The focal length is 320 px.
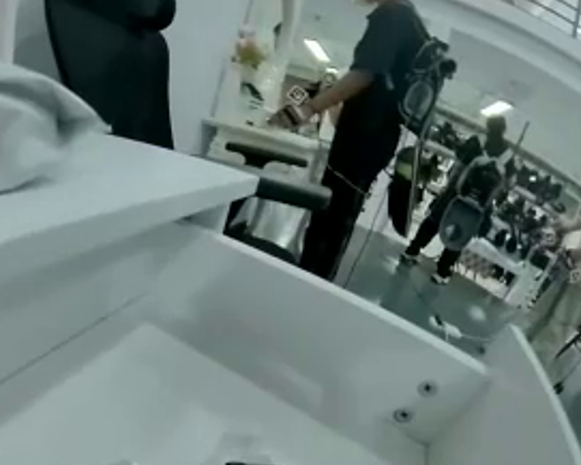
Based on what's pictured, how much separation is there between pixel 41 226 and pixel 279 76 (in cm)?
217.7

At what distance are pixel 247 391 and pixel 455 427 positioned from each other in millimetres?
166

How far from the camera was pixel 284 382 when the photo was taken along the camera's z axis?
24.6 cm

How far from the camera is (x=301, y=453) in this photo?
191 mm

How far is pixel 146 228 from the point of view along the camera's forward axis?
0.484 ft

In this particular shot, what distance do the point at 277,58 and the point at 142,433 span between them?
212.2cm

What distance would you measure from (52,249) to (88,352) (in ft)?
0.463

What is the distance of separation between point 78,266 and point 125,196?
8.1 cm

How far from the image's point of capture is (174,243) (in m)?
0.260

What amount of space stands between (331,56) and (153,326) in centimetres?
468.4

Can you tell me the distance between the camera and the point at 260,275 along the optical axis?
250 millimetres

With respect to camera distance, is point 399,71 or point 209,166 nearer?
point 209,166

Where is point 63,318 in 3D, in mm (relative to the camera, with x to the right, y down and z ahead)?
(-152, 53, 177)

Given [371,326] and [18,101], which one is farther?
[371,326]

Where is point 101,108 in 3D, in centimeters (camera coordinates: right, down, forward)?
(-34.8, -26.8, 57.4)

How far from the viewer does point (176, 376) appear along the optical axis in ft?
0.680

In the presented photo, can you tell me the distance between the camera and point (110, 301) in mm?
227

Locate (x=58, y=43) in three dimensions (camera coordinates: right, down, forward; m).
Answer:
(-0.350, -0.349, 0.442)

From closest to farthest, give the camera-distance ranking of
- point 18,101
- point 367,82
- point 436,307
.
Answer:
point 18,101 → point 367,82 → point 436,307

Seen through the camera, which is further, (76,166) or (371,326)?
(371,326)

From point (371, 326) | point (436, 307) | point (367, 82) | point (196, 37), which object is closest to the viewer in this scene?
point (371, 326)

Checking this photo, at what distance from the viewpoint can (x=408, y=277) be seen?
297.0cm

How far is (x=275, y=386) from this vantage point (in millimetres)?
238
